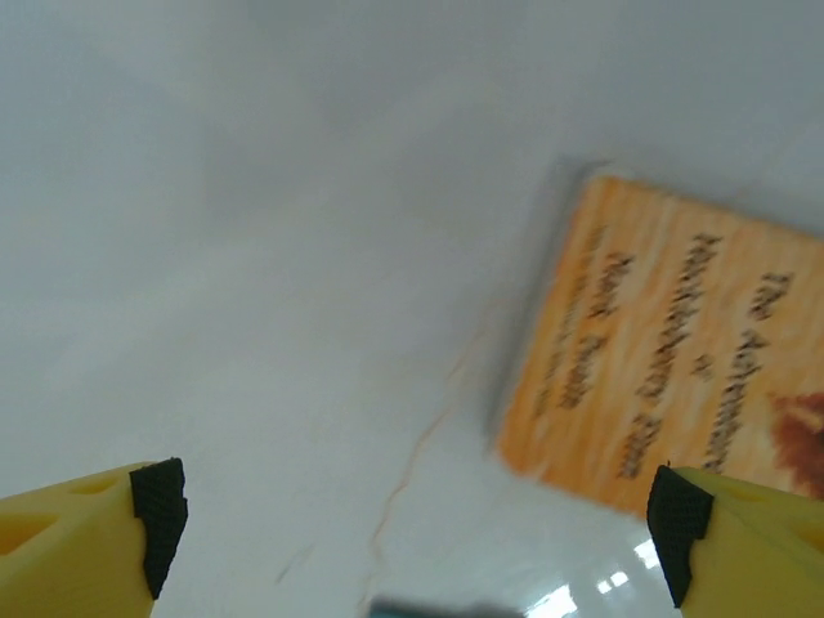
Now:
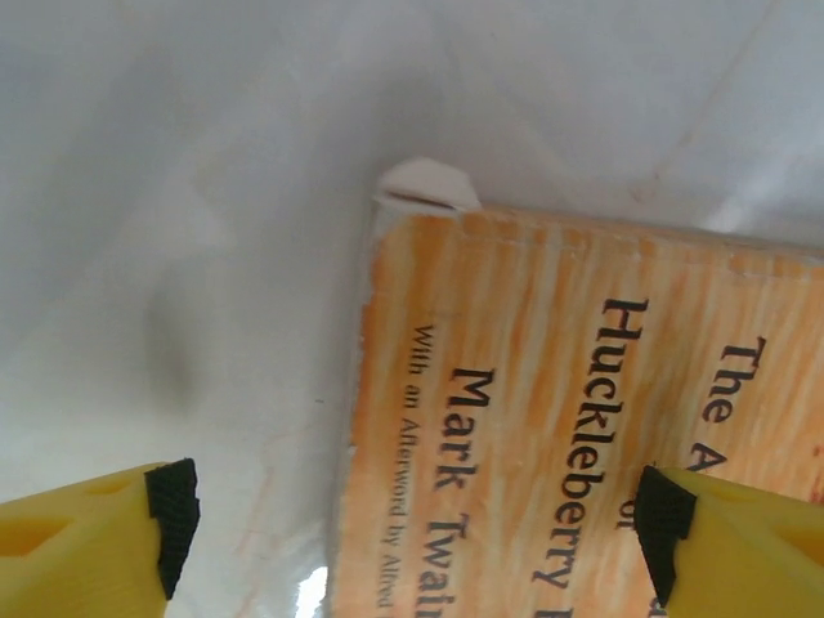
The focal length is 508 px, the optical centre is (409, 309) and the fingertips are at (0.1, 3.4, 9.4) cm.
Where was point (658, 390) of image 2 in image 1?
[725, 291]
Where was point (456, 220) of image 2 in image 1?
[625, 181]
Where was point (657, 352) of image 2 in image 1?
[725, 267]
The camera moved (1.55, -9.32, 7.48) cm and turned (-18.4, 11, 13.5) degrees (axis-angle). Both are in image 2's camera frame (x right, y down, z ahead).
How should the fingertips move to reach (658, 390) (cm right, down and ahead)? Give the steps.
Match in image 1: (725, 291)
Lens distortion: small
With the camera's turn undone = (725, 291) rotated by (18.4, -11, -13.5) degrees = (592, 67)
Disparity in y = 67 − 390 = -323 px
Pixels from centre = 67 − 309 = -242 px
Depth = (focal length × move down − pixels from centre × move ahead) ÷ disparity = (508 × (-9.32) − (-242) × 7.48) ÷ (-323) = (-4734.56 − (-1810.16)) ÷ (-323) = -2924.4 ÷ (-323) = 9.1 cm
Right of the camera = (x − centre x) × depth ÷ focal length = (658 − 409) × 9.1 ÷ 508 = 4.5 cm
Down from the camera = (y − centre y) × depth ÷ focal length = (390 − 309) × 9.1 ÷ 508 = 1.5 cm
From the fingertips = (right, down, depth) − fingertips = (4.5, 1.5, 9.1) − (0.1, 3.4, 9.4) = (4.4, -1.9, -0.3) cm
Between the fingers? no
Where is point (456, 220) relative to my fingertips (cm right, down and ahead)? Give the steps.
Match in image 1: (625, 181)
Lens distortion: small
With the camera's turn undone = (625, 181) rotated by (18.4, -11, -13.5) degrees = (483, -43)
Disparity in y = -43 − 220 = -263 px
Pixels from centre = -43 − 309 = -352 px
Depth = (focal length × move down − pixels from centre × move ahead) ÷ disparity = (508 × (-9.32) − (-352) × 7.48) ÷ (-263) = (-4734.56 − (-2632.96)) ÷ (-263) = -2101.6 ÷ (-263) = 8.0 cm
Right of the camera = (x − centre x) × depth ÷ focal length = (456 − 409) × 8.0 ÷ 508 = 0.7 cm
Down from the camera = (y − centre y) × depth ÷ focal length = (220 − 309) × 8.0 ÷ 508 = -1.4 cm
From the fingertips = (right, down, depth) − fingertips = (0.7, -1.4, 8.0) − (0.1, 3.4, 9.4) = (0.6, -4.8, -1.4) cm
Between the fingers? no
